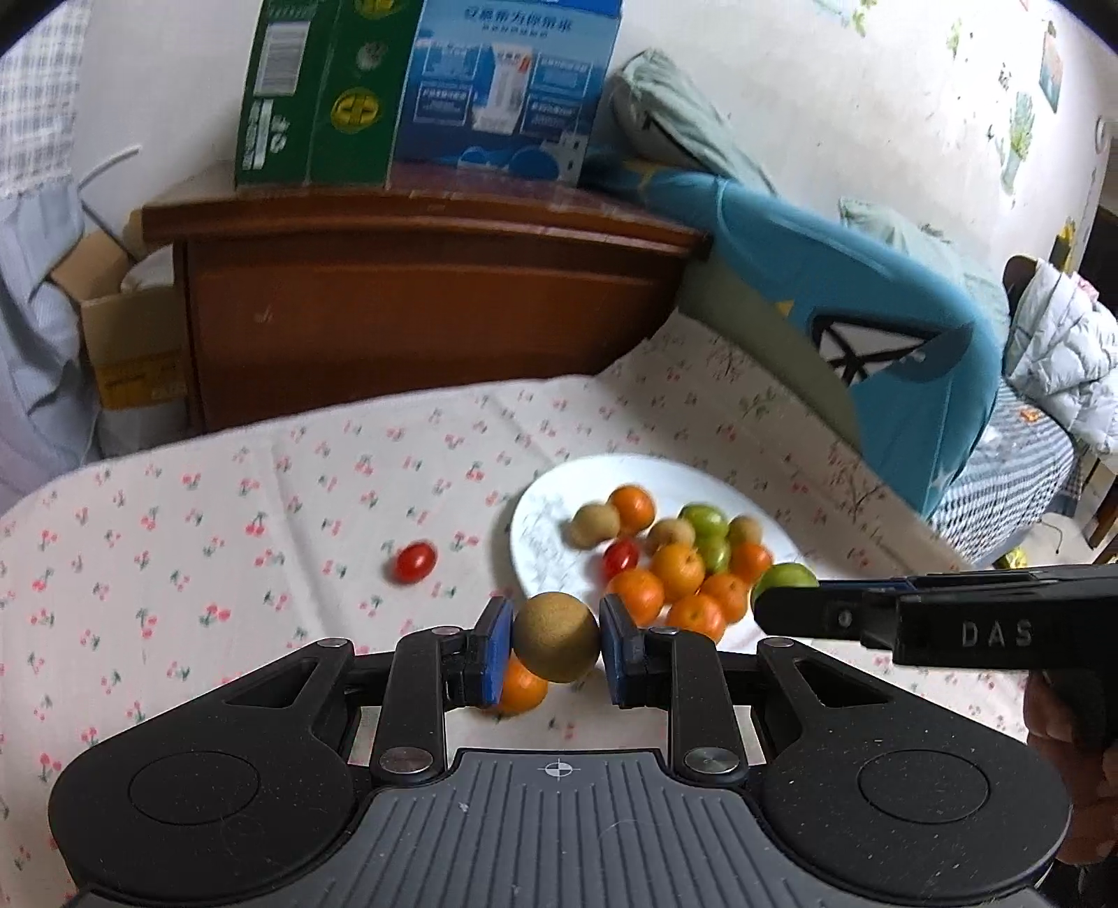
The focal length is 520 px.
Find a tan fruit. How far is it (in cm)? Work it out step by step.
Pixel: (553, 628)
Opposite edges: (555, 593), (555, 682)
Size in pixels = 682 - 593 = 89 px
Real size ≈ 2.6 cm
Depth = focal length · real size / size in pixels = 520 · 2.6 / 89 = 15.2 cm
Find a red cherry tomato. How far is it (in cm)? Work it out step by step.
Pixel: (417, 559)
Opposite edges: (395, 577), (435, 548)
Size in pixels = √((435 - 395)² + (577 - 548)²) = 49 px
Real size ≈ 2.7 cm
Depth = focal length · real size / size in pixels = 520 · 2.7 / 49 = 28.7 cm
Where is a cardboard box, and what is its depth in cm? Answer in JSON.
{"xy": [328, 68], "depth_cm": 23.7}
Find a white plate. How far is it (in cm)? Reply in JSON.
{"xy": [545, 566], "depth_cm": 29.6}
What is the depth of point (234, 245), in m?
0.29
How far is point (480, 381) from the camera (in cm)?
47.5
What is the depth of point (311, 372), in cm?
39.2
